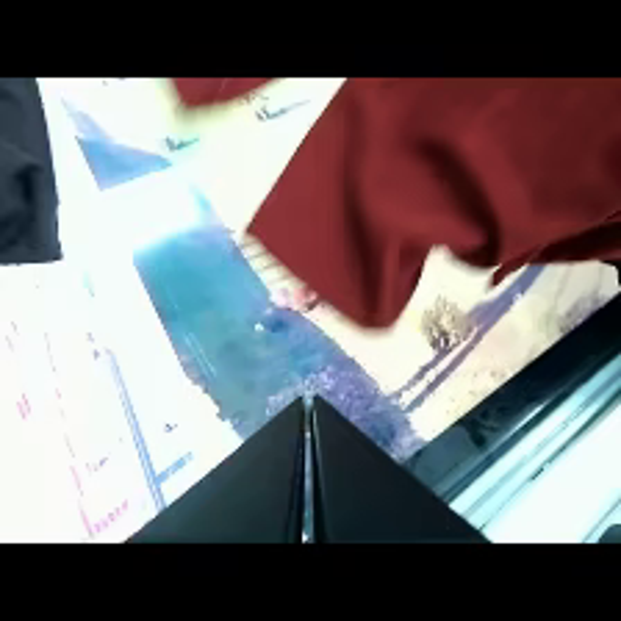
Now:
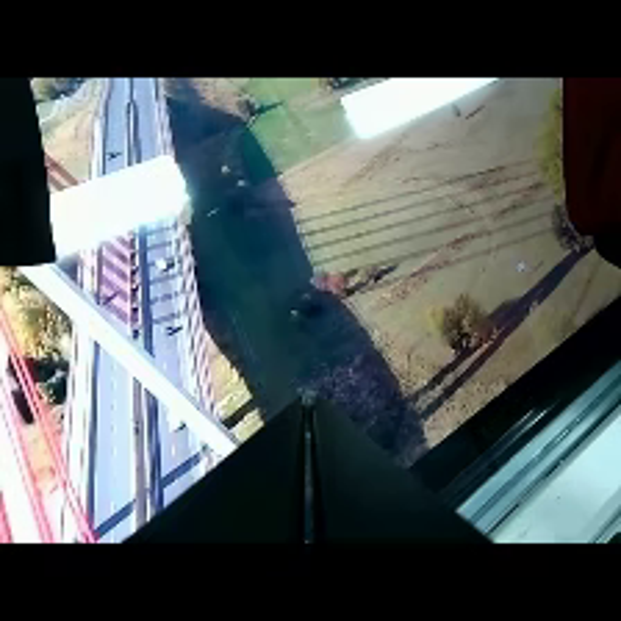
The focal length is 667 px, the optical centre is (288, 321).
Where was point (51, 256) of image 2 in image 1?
[57, 255]
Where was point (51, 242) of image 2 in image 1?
[57, 242]
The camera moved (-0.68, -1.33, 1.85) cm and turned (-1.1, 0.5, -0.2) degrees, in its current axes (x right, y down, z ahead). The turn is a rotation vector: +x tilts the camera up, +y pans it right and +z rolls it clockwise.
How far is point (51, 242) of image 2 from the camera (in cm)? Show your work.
Match in image 1: (57, 242)
Lens distortion: small
Without the rotation = (57, 242) rotated by (1.1, -0.5, 0.2) degrees = (50, 228)
Shift in y = 228 - 242 = -14 px
Pixels from centre = 228 - 321 = -93 px
Depth = (focal length × move down - pixels from centre × move ahead) / shift = (667 × (-1.33) - (-93) × 1.85) / (-14) = (-887.11 - (-172.05)) / (-14) = -715.06 / (-14) = 51.1 cm
